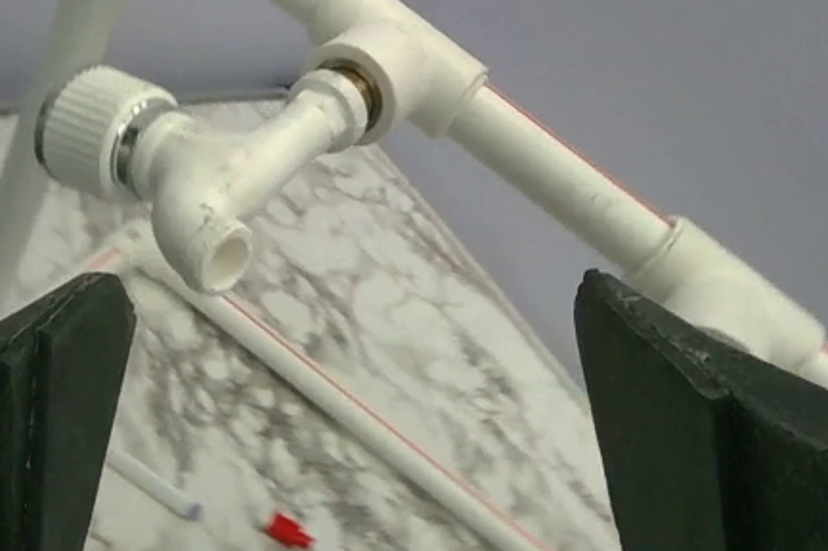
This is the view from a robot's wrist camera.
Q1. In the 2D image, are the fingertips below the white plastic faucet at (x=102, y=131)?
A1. yes

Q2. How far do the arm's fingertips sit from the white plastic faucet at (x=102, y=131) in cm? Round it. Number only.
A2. 11

